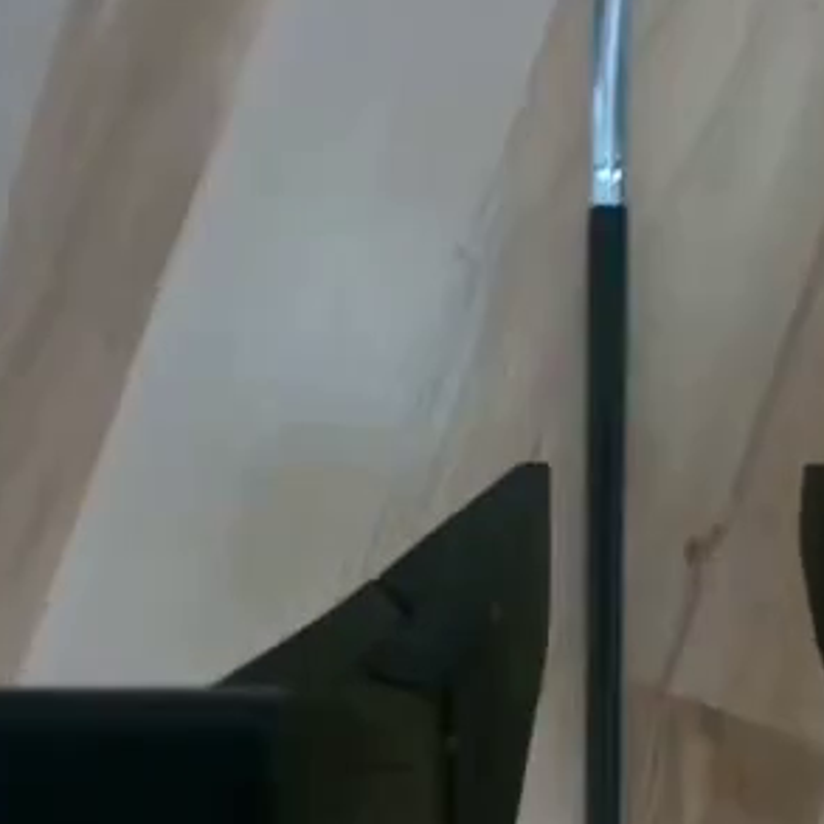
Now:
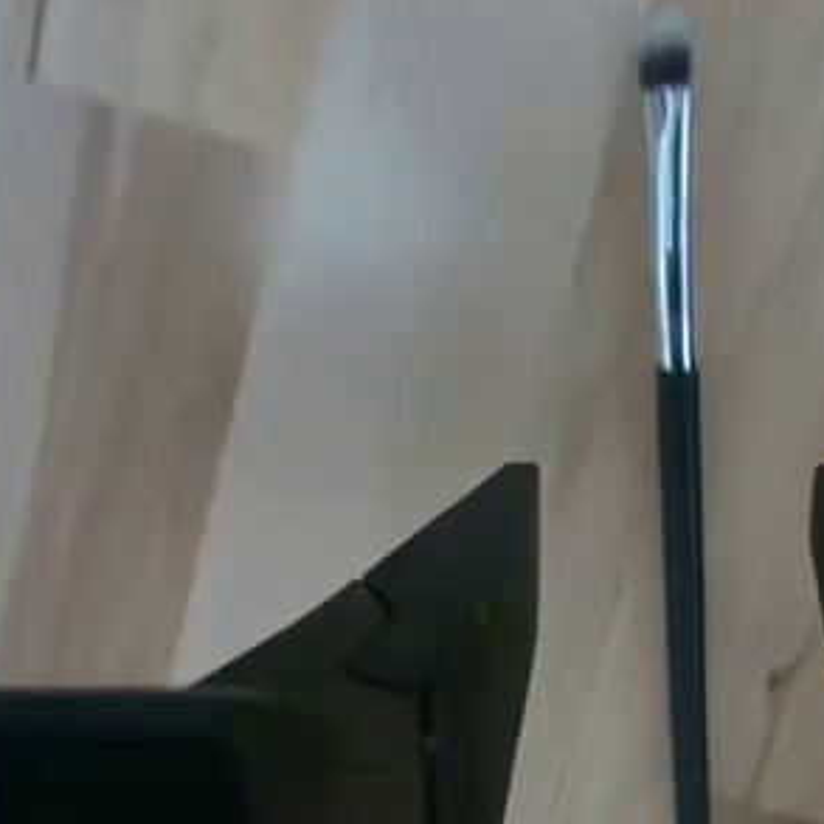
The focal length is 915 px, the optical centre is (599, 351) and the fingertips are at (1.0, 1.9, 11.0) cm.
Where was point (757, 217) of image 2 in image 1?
[687, 85]
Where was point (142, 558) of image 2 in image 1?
[69, 384]
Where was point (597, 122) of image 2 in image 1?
out of view
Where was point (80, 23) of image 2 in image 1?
out of view
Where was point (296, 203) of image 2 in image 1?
[268, 40]
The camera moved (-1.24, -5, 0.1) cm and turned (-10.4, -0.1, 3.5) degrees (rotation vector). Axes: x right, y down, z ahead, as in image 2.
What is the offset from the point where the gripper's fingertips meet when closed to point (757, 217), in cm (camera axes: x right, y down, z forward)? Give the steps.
Match in image 1: (687, 85)
Lens distortion: small
With the camera's turn undone = (687, 85) rotated by (10.4, 0.1, -3.5) degrees = (672, -113)
Disparity in y = -113 − 217 = -330 px
Pixels from centre = -113 − 351 = -464 px
Depth = (focal length × move down − pixels from centre × move ahead) / disparity = (915 × (-5) − (-464) × 0.1) / (-330) = (-4575 − (-46.4)) / (-330) = -4528.6 / (-330) = 13.7 cm
Right of the camera = (x − centre x) × depth / focal length = (757 − 599) × 13.7 / 915 = 2.4 cm
Down from the camera = (y − centre y) × depth / focal length = (217 − 351) × 13.7 / 915 = -2.0 cm
Offset = (right, down, depth) − fingertips = (2.4, -2.0, 13.7) − (1.0, 1.9, 11.0) = (1.4, -3.9, 2.7) cm
Is that point where the fingertips would close? no
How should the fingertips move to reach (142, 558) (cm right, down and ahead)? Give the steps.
Match in image 1: (69, 384)
Lens distortion: small
With the camera's turn undone = (69, 384) rotated by (10.4, 0.1, -3.5) degrees = (65, 250)
Disparity in y = 250 − 558 = -308 px
Pixels from centre = 250 − 351 = -101 px
Depth = (focal length × move down − pixels from centre × move ahead) / disparity = (915 × (-5) − (-101) × 0.1) / (-308) = (-4575 − (-10.1)) / (-308) = -4564.9 / (-308) = 14.8 cm
Right of the camera = (x − centre x) × depth / focal length = (142 − 599) × 14.8 / 915 = -7.4 cm
Down from the camera = (y − centre y) × depth / focal length = (558 − 351) × 14.8 / 915 = 3.3 cm
Offset = (right, down, depth) − fingertips = (-7.4, 3.3, 14.8) − (1.0, 1.9, 11.0) = (-8.4, 1.4, 3.8) cm
Is that point where the fingertips would close? no
